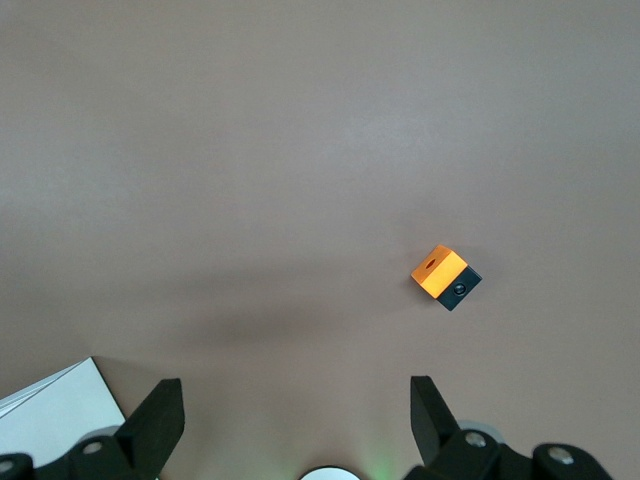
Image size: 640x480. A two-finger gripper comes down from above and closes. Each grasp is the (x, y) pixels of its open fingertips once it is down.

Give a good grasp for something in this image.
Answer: [[423, 294], [466, 258]]

